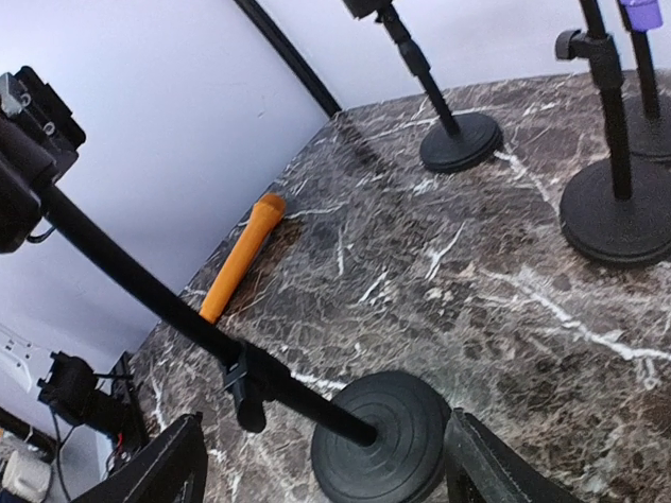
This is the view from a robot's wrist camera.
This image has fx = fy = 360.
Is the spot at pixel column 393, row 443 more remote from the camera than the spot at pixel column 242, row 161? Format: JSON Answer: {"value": false}
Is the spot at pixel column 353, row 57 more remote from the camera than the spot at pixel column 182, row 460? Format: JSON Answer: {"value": true}
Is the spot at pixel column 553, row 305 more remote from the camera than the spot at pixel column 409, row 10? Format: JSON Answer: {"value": false}
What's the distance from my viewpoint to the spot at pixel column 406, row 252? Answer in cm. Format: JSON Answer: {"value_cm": 36.3}
